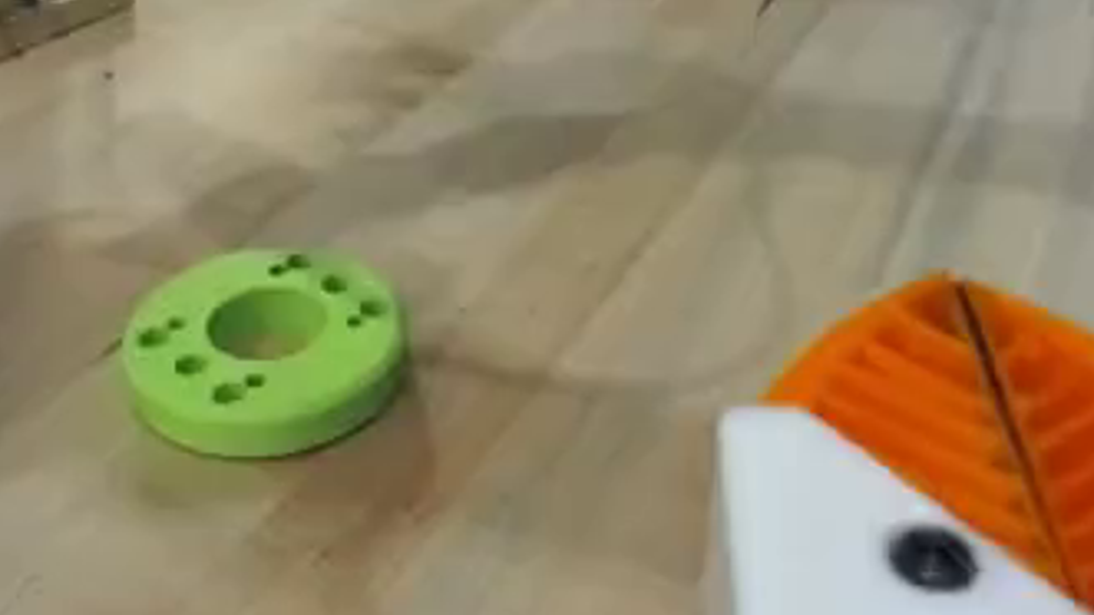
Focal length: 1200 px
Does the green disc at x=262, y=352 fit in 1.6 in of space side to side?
nope
